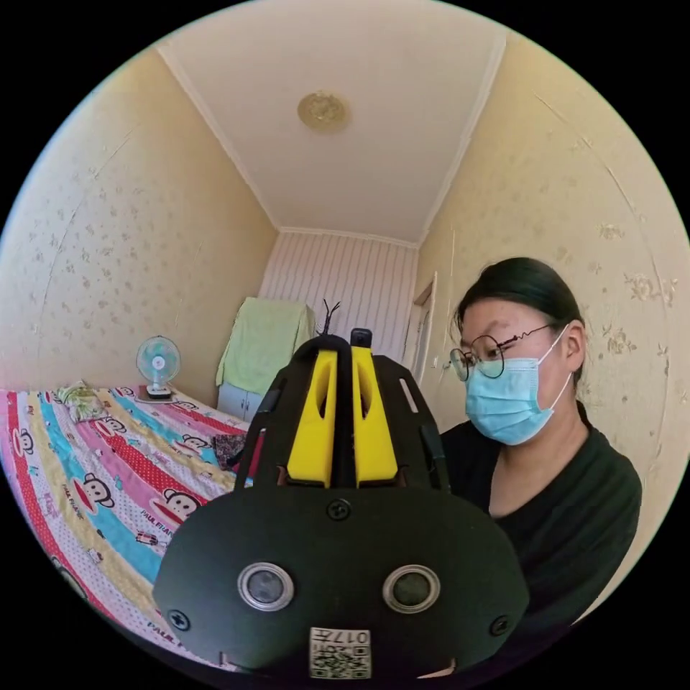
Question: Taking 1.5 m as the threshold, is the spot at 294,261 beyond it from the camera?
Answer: Yes

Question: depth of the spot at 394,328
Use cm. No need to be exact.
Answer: Roughly 284 cm from the viewpoint.

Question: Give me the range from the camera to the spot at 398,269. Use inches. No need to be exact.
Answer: Roughly 115 in.

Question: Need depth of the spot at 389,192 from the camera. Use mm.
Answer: I'd estimate 2012 mm.

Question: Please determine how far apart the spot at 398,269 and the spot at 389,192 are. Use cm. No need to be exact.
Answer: Approximately 117 cm.

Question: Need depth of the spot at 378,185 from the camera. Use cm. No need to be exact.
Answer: 193 cm.

